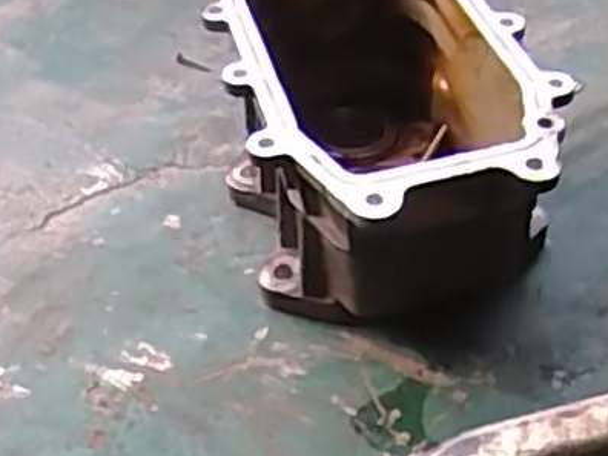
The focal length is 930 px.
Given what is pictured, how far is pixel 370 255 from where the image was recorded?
1.551 ft

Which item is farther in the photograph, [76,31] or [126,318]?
[76,31]

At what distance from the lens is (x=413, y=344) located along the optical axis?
1.711 ft

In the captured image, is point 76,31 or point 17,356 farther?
point 76,31

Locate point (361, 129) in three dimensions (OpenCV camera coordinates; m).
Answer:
(0.041, -0.069, 0.654)

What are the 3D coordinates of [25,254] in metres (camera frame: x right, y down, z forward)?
(-0.174, 0.017, 0.602)

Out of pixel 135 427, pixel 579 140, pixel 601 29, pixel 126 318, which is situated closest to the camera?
pixel 135 427

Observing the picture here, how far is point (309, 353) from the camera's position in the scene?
0.529 m

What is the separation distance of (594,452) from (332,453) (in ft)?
0.526

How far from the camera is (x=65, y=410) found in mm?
514

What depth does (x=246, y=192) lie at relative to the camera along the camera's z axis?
61.6 centimetres

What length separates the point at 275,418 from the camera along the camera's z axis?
497mm

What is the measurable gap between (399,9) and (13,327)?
322mm

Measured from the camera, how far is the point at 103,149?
67.4cm

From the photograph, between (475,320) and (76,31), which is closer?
(475,320)

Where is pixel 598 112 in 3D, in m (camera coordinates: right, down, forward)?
(0.217, -0.085, 0.678)

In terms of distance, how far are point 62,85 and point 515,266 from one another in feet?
1.262

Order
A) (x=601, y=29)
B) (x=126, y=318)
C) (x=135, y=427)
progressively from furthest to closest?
(x=601, y=29) > (x=126, y=318) > (x=135, y=427)

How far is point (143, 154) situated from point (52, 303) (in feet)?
0.464

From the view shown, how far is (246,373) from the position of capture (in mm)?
521

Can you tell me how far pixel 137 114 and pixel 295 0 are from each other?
14.5cm

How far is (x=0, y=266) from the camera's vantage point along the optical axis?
596mm

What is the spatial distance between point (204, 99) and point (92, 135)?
0.282ft
